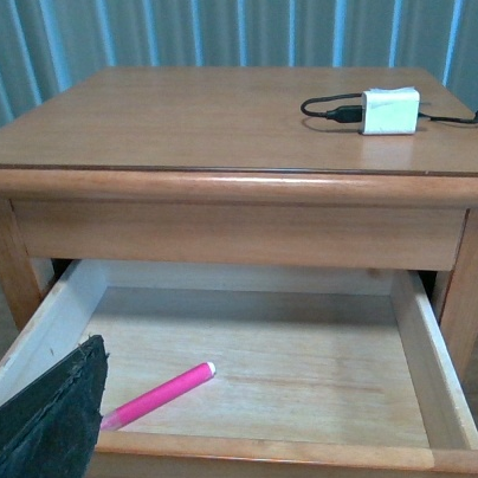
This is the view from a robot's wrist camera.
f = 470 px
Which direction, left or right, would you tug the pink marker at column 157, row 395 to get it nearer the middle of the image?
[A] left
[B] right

B

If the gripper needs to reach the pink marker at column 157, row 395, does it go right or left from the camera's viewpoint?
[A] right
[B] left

B

